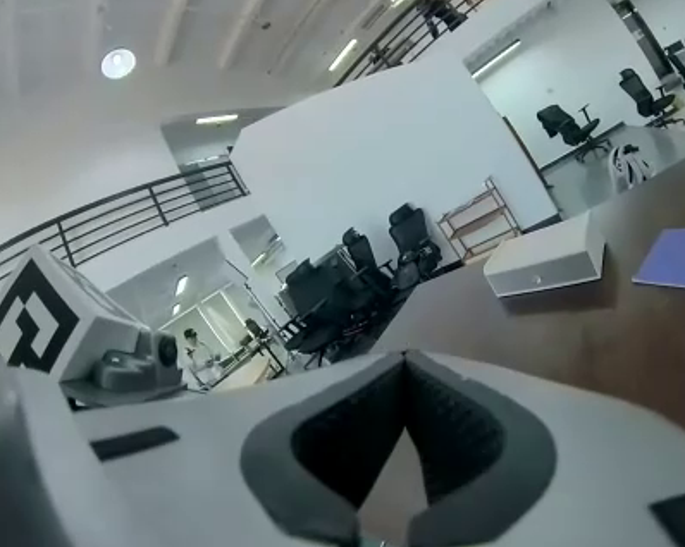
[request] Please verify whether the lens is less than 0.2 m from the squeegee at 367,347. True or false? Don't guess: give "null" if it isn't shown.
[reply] null
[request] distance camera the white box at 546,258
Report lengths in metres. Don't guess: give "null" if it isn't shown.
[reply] 0.40 m
